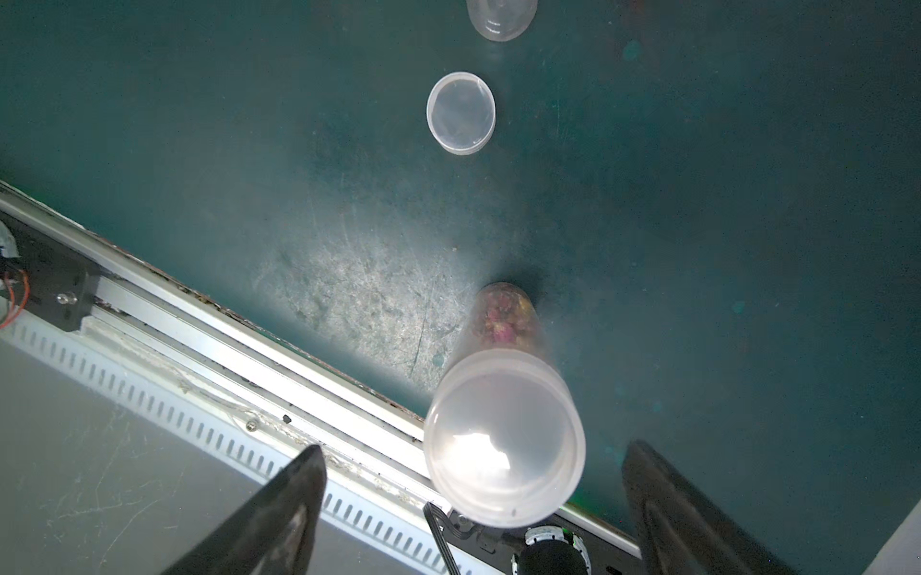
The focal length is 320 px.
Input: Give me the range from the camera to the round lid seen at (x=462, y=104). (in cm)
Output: 26.1
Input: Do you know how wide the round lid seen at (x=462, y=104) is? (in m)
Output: 0.056
